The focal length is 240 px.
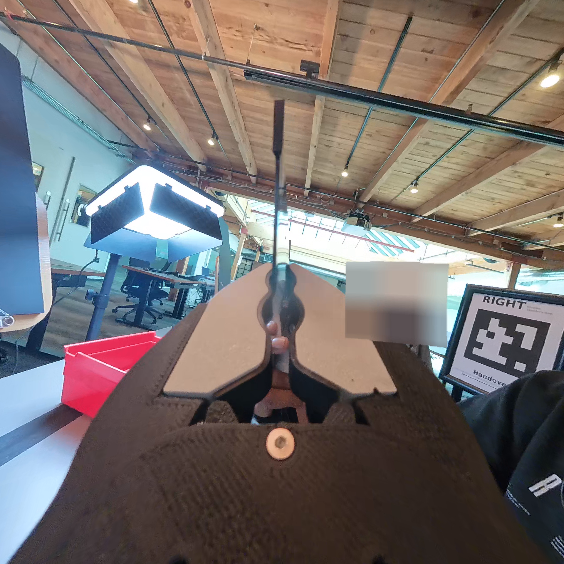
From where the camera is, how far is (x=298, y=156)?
435.7cm

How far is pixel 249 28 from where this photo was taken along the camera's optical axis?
2.35 m

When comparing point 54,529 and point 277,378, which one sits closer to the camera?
point 54,529

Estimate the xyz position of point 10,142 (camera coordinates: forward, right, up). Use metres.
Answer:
(0.371, -0.425, 0.219)

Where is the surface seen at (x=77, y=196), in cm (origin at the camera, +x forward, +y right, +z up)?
(468.9, -404.3, 170.3)

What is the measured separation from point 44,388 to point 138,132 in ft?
19.74

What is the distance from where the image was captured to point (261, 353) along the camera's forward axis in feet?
0.24

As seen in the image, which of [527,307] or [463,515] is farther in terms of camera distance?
[527,307]

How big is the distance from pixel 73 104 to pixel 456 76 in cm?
558.6

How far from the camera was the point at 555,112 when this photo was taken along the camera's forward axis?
7.883ft

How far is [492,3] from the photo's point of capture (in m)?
1.74

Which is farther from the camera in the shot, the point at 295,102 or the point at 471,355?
the point at 295,102

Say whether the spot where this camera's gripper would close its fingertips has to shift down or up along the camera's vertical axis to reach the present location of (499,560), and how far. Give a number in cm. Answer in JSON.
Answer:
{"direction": "down", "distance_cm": 5.2}

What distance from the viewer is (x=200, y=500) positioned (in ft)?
0.14

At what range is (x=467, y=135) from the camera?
289.9 centimetres

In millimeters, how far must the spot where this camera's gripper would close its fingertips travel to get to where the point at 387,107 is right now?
2973

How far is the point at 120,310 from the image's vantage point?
3789 mm

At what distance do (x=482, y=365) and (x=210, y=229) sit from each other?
2.680ft

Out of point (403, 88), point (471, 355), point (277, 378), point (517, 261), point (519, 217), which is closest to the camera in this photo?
point (277, 378)

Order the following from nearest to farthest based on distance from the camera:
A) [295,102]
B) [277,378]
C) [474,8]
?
[277,378] < [474,8] < [295,102]

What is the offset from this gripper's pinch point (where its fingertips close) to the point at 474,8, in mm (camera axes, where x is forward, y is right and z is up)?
(1650, 1460, 2063)

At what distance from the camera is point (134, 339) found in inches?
22.02

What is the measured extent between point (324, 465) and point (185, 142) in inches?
212.48

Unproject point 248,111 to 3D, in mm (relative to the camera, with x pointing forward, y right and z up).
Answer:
(3545, -495, 2550)

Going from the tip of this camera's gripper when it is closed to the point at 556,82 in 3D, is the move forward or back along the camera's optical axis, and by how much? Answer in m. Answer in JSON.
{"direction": "forward", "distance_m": 1.826}

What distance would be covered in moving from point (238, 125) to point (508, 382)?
4190mm
